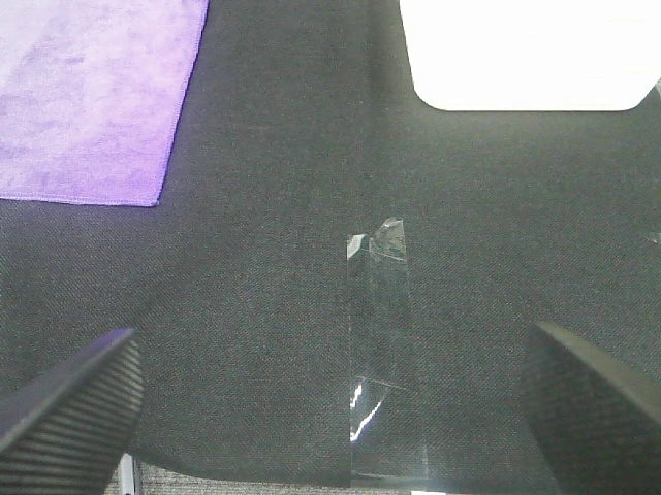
The distance from the fingertips to the towel @ (93, 97) is 43.7 centimetres.
